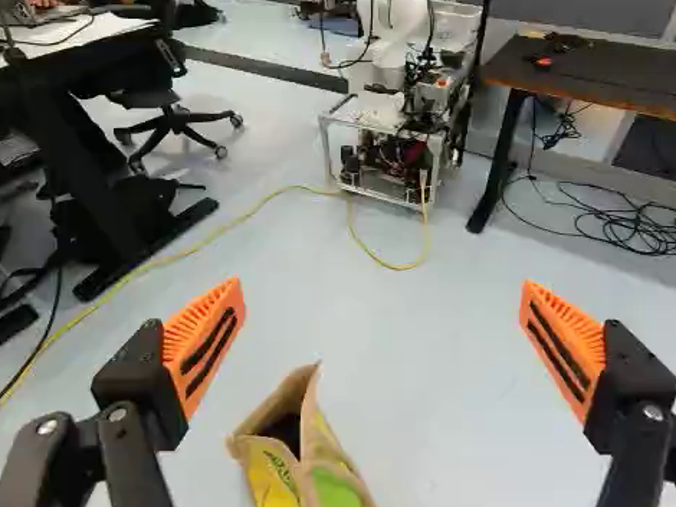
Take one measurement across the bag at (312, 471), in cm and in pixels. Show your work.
True span: about 22.0 cm
Endpoints: (252, 498), (348, 456)
Span in pixels = sqrt((348 - 252)^2 + (498 - 456)^2) = 105 px
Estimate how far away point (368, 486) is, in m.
0.802
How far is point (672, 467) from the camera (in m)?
0.105
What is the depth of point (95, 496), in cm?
78.0
